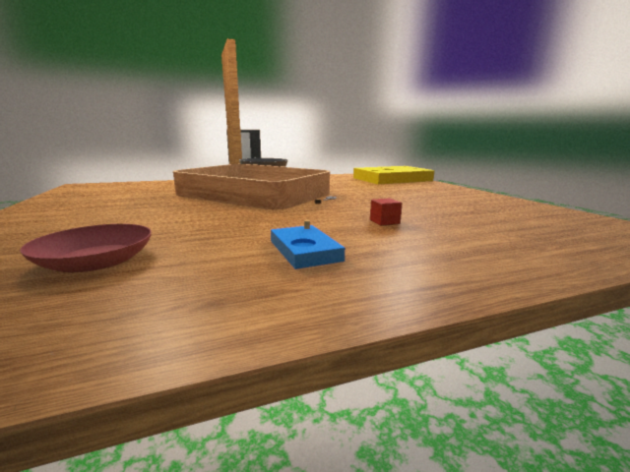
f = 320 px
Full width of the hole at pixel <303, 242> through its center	3.0 cm
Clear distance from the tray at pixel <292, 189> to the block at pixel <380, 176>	19.9 cm
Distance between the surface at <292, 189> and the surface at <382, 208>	19.8 cm
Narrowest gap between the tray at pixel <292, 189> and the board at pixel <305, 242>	17.6 cm
